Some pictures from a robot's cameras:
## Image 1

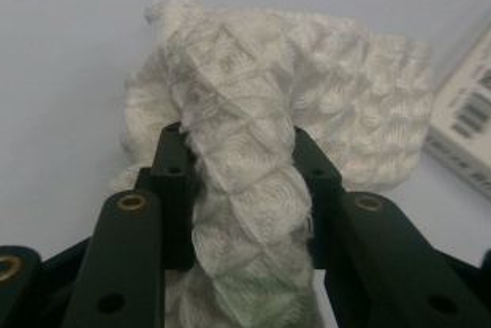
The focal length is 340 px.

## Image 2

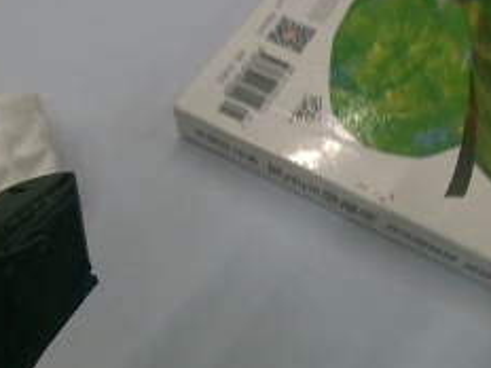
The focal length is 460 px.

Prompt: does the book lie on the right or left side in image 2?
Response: right

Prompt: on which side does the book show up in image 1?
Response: right

